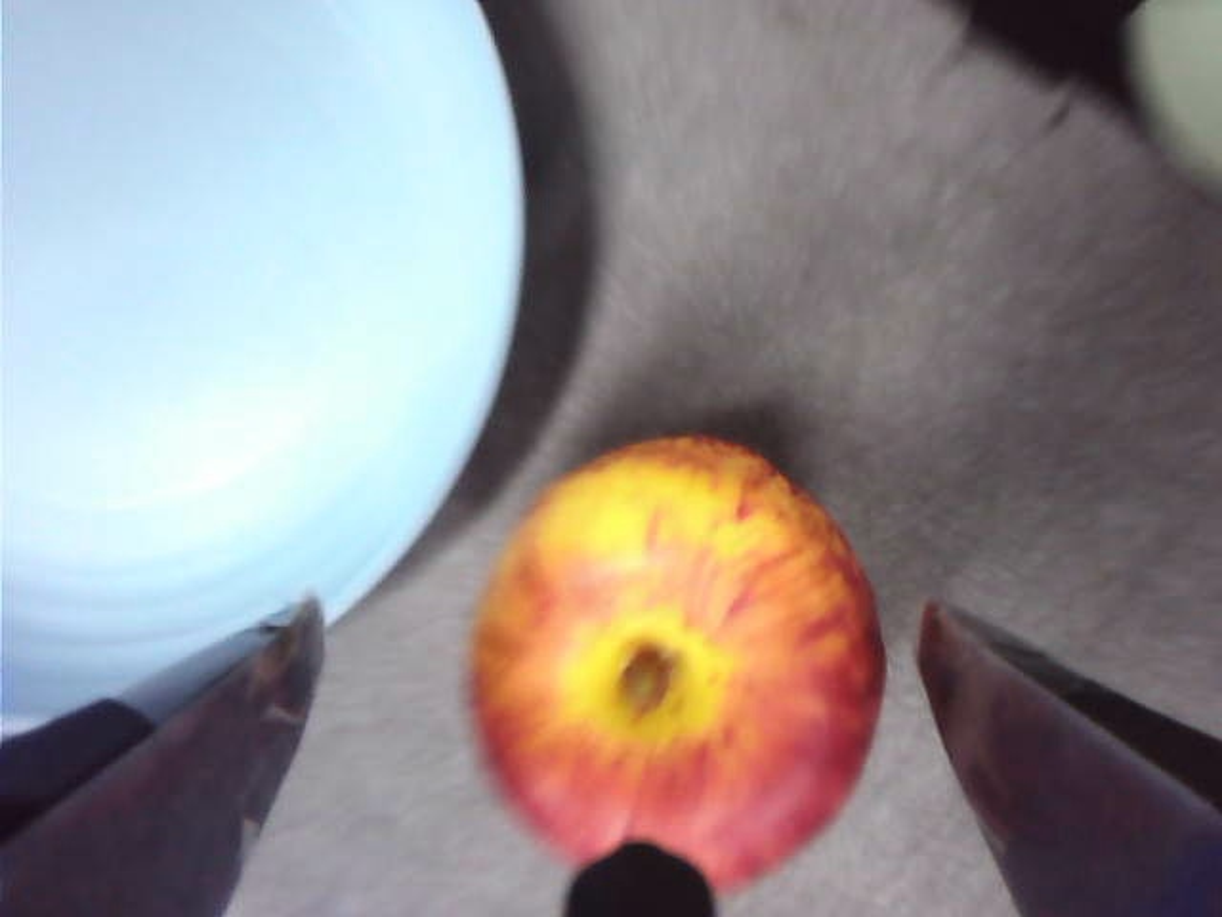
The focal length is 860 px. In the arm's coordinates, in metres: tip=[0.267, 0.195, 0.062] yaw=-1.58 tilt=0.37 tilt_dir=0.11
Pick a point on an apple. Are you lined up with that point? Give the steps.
Apple: at (678, 660)
Where the gripper would land: (625, 622)
Error right in the picture ≈ 0.008 m
Error up in the picture ≈ -0.005 m
Picture right, in the arm's axes = (cos(yaw), sin(yaw)) = (cos(-1.58), sin(-1.58)) = (-0.009, -1.000)
Picture up, in the arm's axes = (-sin(yaw), cos(yaw)) = (1.000, -0.009)
Move = error right · picture right + error up · picture up = 0.008 · (-0.009, -1.000) + (-0.005) · (1.000, -0.009) = (-0.005, -0.008) m
New position = tip + move = (0.267, 0.195) + (-0.005, -0.008) = (0.262, 0.187) m
Length of the move = √((-0.005)² + (-0.008)²) = 0.009 m
Lined up (within 0.02 m)? 0.009 < 0.02, so yes
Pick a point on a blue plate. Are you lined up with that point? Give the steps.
Blue plate: at (212, 325)
Where the gripper would land: (625, 622)
Error right in the picture ≈ -0.093 m
Error up in the picture ≈ 0.053 m
Picture right, in the arm's axes = (cos(yaw), sin(yaw)) = (cos(-1.58), sin(-1.58)) = (-0.009, -1.000)
Picture up, in the arm's axes = (-sin(yaw), cos(yaw)) = (1.000, -0.009)
Move = error right · picture right + error up · picture up = -0.093 · (-0.009, -1.000) + 0.053 · (1.000, -0.009) = (0.054, 0.093) m
New position = tip + move = (0.267, 0.195) + (0.054, 0.093) = (0.321, 0.288) m
Length of the move = √(0.054² + 0.093²) = 0.108 m
Lined up (within 0.02 m)? 0.108 ≥ 0.02, so no
